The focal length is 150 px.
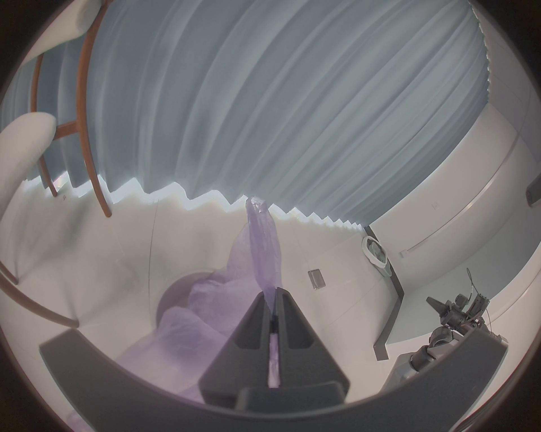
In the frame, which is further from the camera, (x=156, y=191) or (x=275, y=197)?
(x=275, y=197)

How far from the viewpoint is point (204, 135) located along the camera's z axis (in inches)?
17.24

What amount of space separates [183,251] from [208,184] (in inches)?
12.87

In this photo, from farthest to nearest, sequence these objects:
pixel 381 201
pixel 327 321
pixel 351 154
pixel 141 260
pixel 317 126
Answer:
pixel 381 201 → pixel 351 154 → pixel 327 321 → pixel 317 126 → pixel 141 260

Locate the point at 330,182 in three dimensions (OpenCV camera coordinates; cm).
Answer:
(39.2, -22.6, 90.6)

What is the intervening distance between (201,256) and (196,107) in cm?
55.7

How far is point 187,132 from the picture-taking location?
1.514 feet

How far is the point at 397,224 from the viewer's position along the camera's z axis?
1.50 meters

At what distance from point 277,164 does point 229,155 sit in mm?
233

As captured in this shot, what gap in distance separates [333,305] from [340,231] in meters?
0.79

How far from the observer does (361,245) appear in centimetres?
147.4

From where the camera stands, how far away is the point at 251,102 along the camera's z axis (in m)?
0.43

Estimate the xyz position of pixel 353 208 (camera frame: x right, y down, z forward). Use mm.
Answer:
(743, -73, 1199)

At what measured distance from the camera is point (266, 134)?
1.700 feet

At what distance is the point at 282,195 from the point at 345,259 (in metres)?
0.76

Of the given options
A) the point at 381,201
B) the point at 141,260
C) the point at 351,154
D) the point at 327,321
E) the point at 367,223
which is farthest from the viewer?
the point at 367,223

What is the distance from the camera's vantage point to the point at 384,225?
5.357 ft

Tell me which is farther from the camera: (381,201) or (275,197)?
(381,201)

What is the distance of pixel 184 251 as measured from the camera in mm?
514

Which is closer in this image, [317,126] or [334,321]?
[317,126]

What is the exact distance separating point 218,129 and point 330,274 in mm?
1002

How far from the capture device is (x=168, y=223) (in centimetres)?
53.8

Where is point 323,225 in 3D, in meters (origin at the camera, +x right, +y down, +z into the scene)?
(0.465, 0.081, 1.233)
